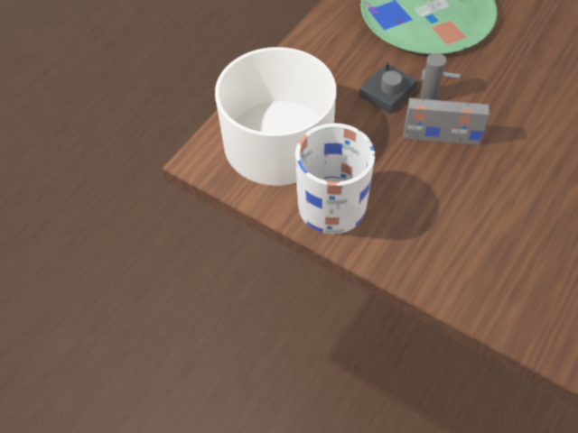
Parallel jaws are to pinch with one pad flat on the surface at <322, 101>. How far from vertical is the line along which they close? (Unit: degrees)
90°
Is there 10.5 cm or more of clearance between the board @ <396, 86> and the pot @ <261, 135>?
No
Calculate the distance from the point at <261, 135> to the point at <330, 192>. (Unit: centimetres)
11.2 cm
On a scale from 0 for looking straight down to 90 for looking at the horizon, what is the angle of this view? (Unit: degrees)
34°
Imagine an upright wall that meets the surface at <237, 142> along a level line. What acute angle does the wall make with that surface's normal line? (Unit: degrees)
89°
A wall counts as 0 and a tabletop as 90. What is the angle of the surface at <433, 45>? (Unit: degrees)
84°
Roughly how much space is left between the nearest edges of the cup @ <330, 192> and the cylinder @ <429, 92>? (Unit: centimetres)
17.5 cm
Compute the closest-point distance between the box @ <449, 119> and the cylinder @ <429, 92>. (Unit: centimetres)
5.0 cm
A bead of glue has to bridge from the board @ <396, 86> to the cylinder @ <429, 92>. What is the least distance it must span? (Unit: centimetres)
1.1 cm
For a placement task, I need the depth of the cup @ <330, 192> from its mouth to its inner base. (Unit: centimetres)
9.8 cm
